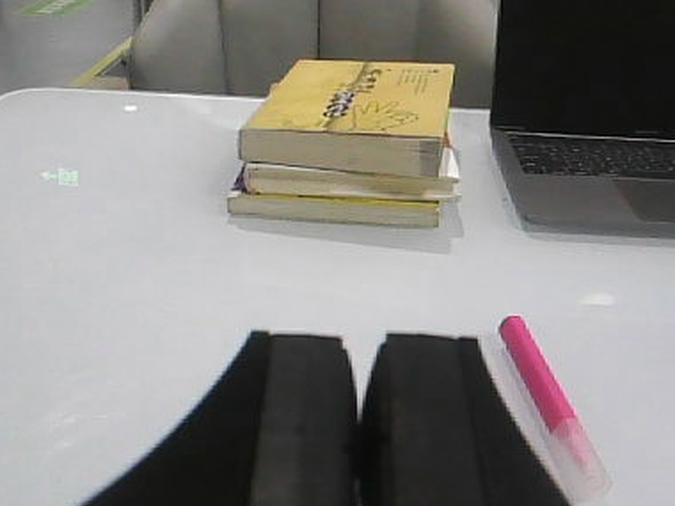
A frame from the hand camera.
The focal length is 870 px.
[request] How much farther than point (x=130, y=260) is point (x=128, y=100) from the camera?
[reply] 30.9 cm
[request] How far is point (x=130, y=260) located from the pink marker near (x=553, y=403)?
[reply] 28.3 cm
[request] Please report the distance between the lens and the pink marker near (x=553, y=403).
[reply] 41.3 cm
